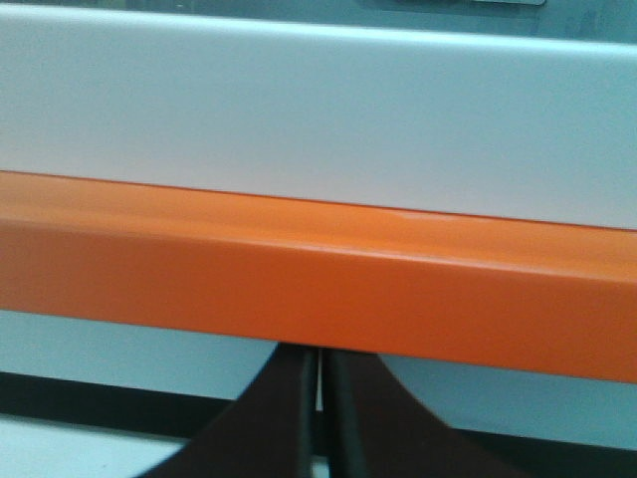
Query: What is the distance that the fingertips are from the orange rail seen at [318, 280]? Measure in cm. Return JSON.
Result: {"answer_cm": 2.5}
